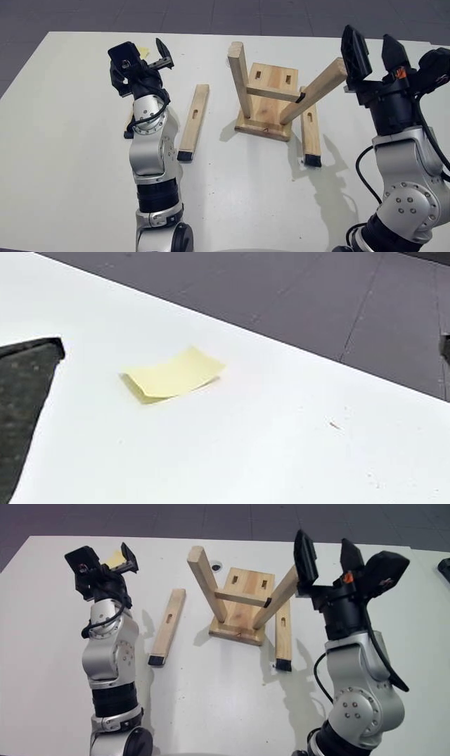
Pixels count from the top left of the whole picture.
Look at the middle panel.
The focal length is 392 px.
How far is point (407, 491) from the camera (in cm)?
31.2
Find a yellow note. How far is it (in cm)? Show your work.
Pixel: (175, 373)
Opposite edges: (132, 389), (218, 360)
Span in the image = √((218 - 132)² + (389 - 360)²) = 91 px
Physical span ≈ 9.5 cm
Distance = focal length · physical span / span in the image = 392 · 9.5 / 91 = 40.9 cm
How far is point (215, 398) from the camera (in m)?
0.367
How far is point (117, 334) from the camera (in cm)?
43.4
